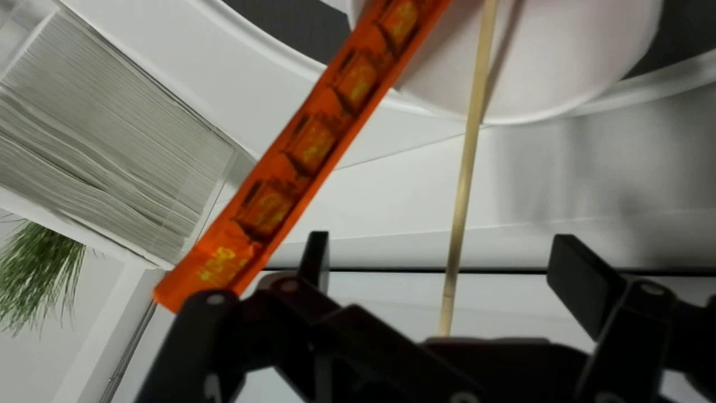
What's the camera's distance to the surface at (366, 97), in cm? approximately 14.6 centimeters
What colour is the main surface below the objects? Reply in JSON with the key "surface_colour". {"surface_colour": "white"}
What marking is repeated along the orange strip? dark and yellow-orange blocky shapes
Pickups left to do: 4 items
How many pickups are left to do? 4 items
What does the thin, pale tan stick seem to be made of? It seems to be made of wood or bamboo.
